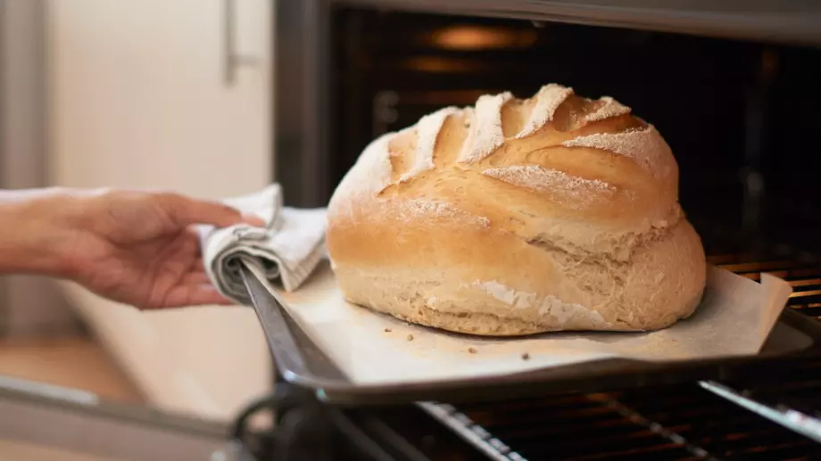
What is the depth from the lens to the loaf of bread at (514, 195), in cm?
59.4
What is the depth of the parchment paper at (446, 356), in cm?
57.3
